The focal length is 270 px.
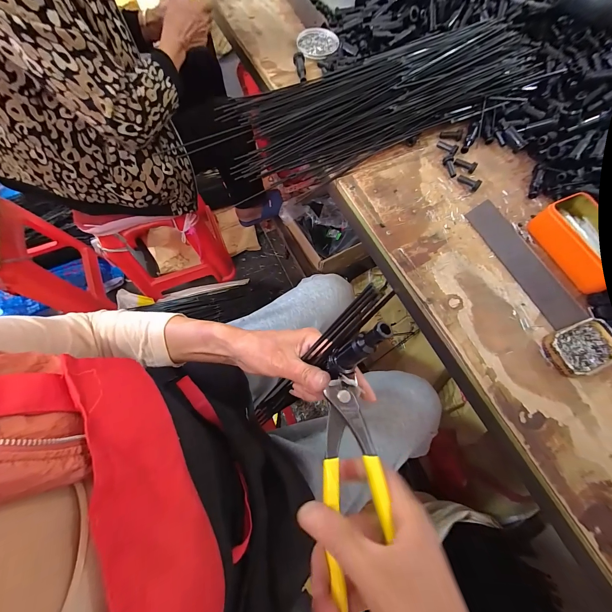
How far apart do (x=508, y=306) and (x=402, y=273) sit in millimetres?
157

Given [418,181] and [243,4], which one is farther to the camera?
[243,4]

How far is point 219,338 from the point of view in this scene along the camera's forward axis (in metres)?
0.30

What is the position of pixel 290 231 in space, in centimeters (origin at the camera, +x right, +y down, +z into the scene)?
(-6.0, -29.3, 106.7)

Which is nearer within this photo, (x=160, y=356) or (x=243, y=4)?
(x=160, y=356)

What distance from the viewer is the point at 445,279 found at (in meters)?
0.41

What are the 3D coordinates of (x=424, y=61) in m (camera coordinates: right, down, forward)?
(0.217, -0.450, 0.501)

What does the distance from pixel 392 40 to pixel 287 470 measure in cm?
85.2

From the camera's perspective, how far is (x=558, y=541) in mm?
675

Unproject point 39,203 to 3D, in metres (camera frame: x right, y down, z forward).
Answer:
(-1.108, -0.426, 1.134)

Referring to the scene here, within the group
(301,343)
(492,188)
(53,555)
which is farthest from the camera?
(492,188)

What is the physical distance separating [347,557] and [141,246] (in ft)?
4.42

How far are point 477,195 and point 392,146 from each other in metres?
0.17

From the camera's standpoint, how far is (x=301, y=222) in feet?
3.59

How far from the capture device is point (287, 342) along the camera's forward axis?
10.97 inches

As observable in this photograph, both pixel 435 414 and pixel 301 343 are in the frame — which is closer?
pixel 301 343

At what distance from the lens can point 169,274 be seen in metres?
1.05

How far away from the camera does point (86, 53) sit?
0.44 m

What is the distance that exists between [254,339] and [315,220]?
883 millimetres

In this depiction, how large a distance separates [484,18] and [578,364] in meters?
0.70

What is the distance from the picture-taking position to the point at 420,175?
1.586ft

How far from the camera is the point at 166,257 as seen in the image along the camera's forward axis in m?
1.18

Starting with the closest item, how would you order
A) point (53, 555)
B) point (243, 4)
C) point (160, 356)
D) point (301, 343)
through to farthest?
point (53, 555) < point (301, 343) < point (160, 356) < point (243, 4)
